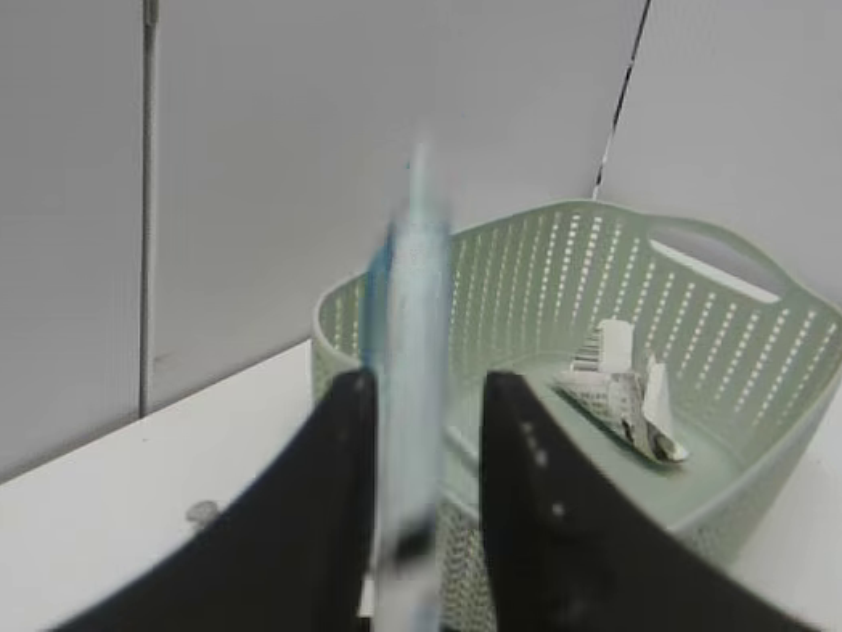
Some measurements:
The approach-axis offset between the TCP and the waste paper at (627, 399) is 22.9cm.
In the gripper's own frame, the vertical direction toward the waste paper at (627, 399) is down.
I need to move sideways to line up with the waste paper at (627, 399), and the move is 10.1cm right.
